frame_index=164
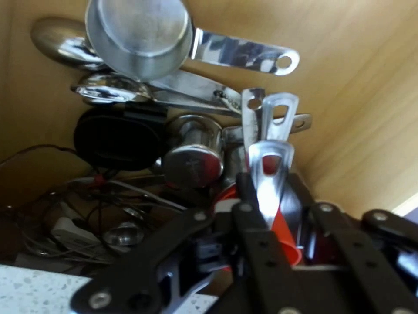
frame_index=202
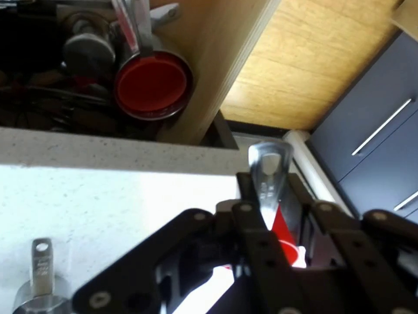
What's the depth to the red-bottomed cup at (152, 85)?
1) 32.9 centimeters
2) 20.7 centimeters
1
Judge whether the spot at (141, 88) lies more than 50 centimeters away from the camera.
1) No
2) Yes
1
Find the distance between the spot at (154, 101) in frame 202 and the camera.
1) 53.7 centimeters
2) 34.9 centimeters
2
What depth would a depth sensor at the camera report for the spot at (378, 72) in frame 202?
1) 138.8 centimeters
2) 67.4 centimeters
1
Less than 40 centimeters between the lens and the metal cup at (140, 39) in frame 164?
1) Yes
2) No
1
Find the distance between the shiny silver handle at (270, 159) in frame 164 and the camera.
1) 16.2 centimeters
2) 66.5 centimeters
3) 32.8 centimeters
1
